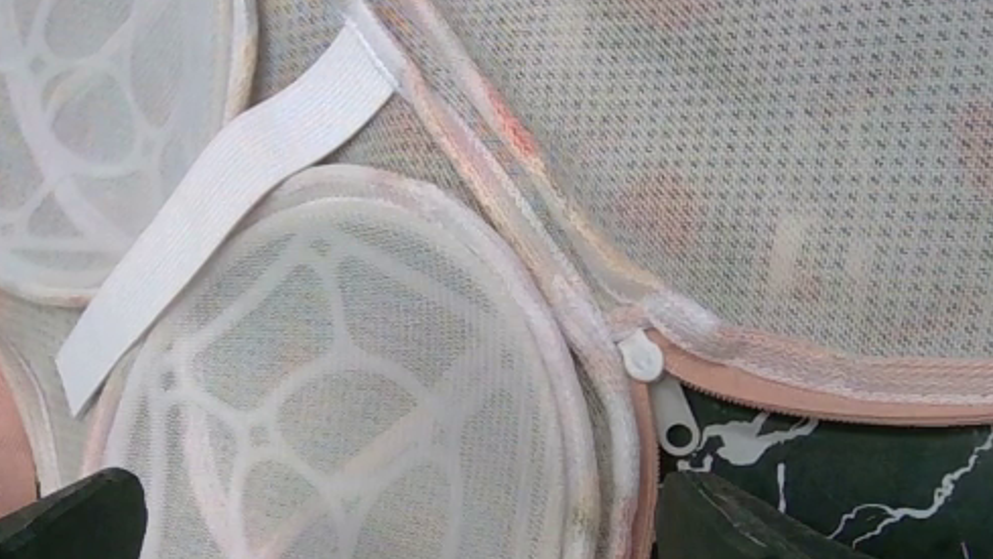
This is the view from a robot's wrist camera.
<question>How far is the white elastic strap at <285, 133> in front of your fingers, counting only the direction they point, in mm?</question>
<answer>Approximately 101mm</answer>
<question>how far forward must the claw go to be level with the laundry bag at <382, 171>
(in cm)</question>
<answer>Approximately 8cm</answer>
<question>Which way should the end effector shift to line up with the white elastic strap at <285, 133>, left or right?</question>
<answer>Left</answer>
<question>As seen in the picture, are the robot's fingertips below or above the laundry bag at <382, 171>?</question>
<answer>Below</answer>
